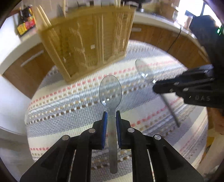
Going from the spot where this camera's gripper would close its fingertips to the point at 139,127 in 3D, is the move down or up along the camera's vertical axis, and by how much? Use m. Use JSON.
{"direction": "down", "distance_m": 0.031}

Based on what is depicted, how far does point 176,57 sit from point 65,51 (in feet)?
3.615

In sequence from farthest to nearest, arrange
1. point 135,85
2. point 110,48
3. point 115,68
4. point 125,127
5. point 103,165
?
point 115,68, point 135,85, point 110,48, point 103,165, point 125,127

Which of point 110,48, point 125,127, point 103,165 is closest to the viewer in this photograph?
point 125,127

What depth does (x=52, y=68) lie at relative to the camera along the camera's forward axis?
0.685 ft

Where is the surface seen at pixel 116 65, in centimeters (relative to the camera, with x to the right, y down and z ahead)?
(1.1, -7.4, 22.0)

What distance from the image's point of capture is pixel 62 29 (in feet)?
0.264

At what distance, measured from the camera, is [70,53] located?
125 mm

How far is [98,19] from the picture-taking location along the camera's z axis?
9.8 centimetres

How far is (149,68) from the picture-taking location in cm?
22.3

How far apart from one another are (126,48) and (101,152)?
246 mm

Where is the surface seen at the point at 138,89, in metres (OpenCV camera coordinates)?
(0.059, -0.008, 0.190)

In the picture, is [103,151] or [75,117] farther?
[75,117]

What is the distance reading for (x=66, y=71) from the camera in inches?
6.07

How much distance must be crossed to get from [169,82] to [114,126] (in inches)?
4.16

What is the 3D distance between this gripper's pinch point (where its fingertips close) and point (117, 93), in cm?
3.5

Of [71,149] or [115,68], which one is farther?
[115,68]

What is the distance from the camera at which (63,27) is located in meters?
0.078

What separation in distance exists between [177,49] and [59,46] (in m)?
1.023

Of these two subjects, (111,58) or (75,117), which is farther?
(111,58)

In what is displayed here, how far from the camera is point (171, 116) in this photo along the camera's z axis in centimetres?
16.3

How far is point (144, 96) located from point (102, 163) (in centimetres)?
16.6

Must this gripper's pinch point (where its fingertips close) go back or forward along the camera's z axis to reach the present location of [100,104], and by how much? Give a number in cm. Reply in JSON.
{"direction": "forward", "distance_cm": 3.9}

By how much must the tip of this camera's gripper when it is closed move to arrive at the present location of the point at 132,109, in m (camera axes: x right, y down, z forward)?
(0.042, -0.001, 0.037)

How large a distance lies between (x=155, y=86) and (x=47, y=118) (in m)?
0.228

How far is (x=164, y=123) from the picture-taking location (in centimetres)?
15.6

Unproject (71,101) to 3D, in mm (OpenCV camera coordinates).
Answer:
(-87, 17, 170)
